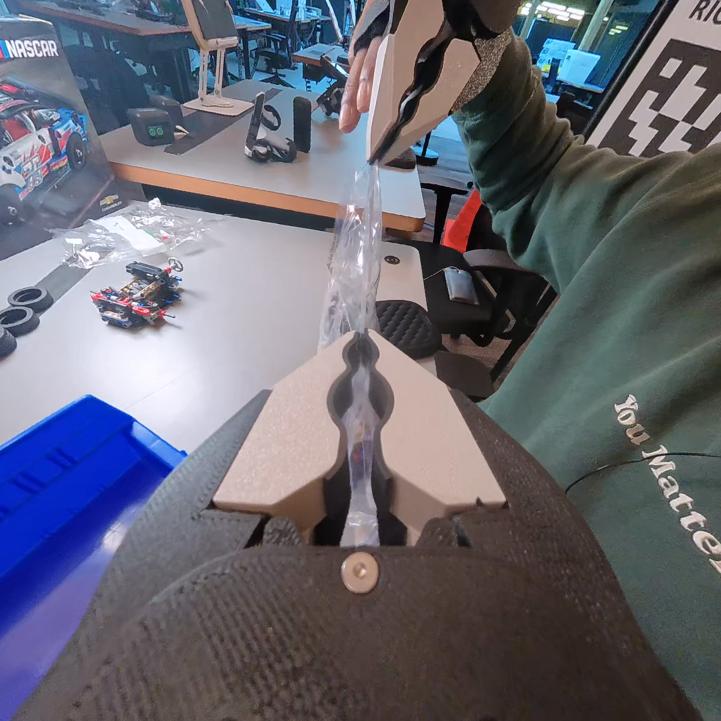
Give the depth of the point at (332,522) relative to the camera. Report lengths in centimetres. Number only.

28.0

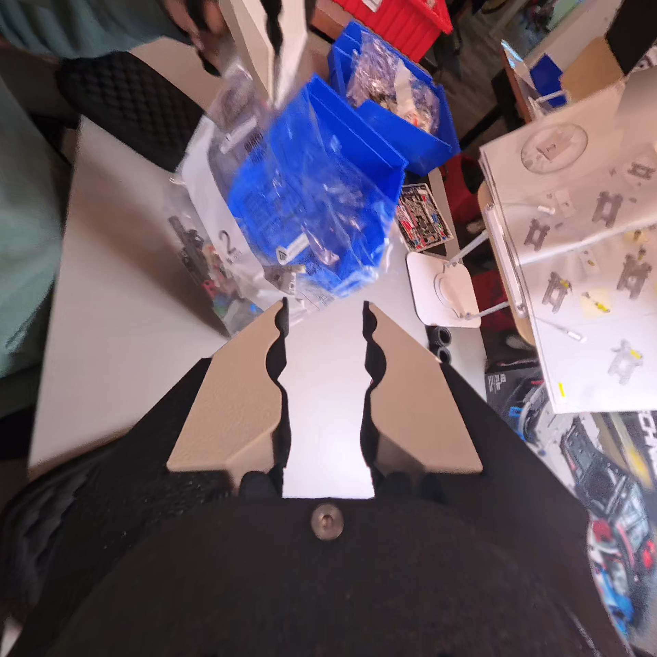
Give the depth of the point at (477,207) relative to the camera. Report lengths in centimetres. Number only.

204.9

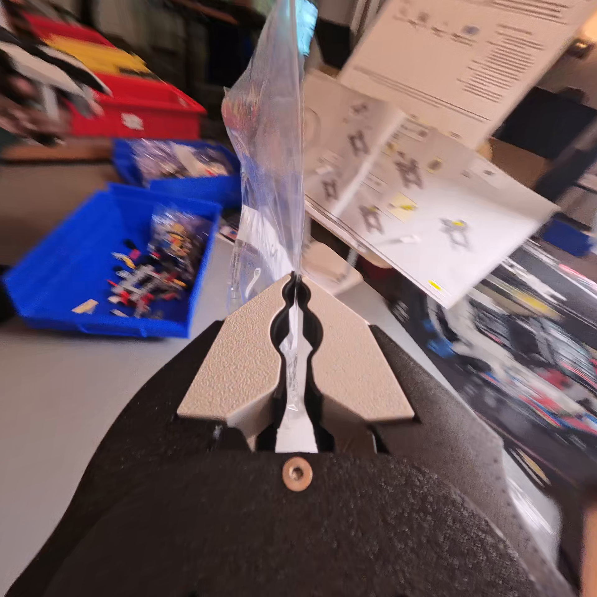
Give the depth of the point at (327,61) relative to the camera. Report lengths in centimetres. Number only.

172.2

